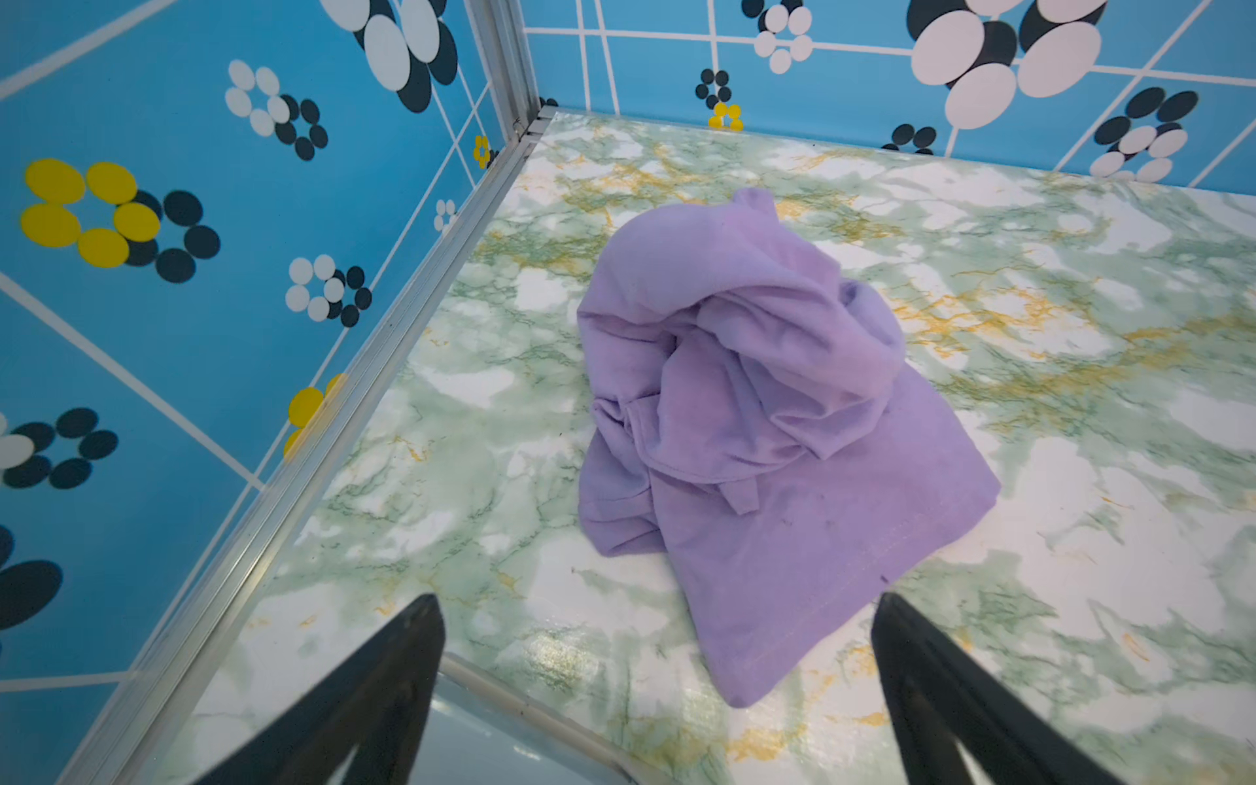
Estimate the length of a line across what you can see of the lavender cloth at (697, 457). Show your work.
True size ~ 18.7 cm
Edges: (593, 542), (886, 305)
Size in pixels = sqrt((886 - 593)**2 + (542 - 305)**2) = 377 px
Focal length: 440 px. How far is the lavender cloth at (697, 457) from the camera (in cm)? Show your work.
Distance = focal length * true size / size in pixels = 440 * 18.7 / 377 = 21.8 cm
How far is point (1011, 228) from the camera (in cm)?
37.2
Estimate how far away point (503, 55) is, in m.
0.460
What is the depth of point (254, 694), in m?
0.209
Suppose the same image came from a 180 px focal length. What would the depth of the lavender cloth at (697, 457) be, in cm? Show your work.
Distance = focal length * true size / size in pixels = 180 * 18.7 / 377 = 8.9 cm
